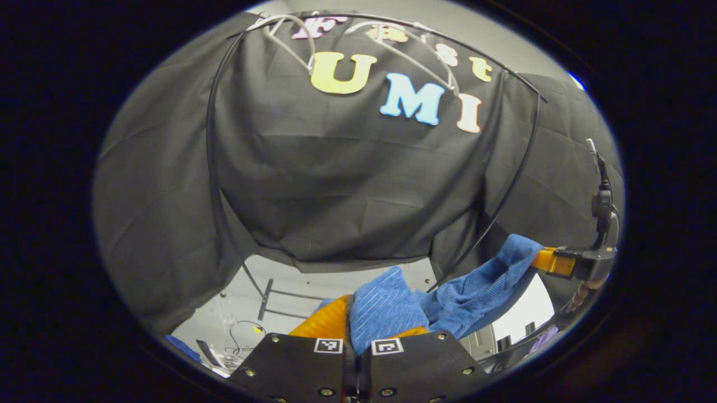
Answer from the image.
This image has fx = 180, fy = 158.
* **the spot at x=446, y=160 depth estimate:** 86.1 centimetres
* **spatial distance the spot at x=368, y=203 to the spot at x=376, y=216:** 10.7 centimetres
* **depth to the spot at x=442, y=154:** 84.5 centimetres
